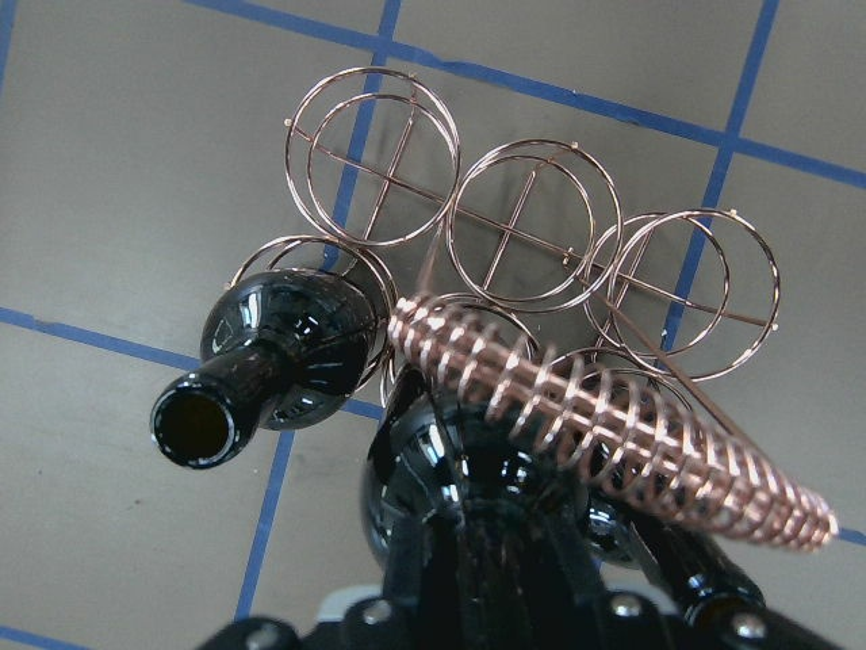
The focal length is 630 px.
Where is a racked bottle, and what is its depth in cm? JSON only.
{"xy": [290, 335], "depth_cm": 24.2}
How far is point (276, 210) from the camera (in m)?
0.418
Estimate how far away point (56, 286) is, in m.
0.428
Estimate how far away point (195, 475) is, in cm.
44.6
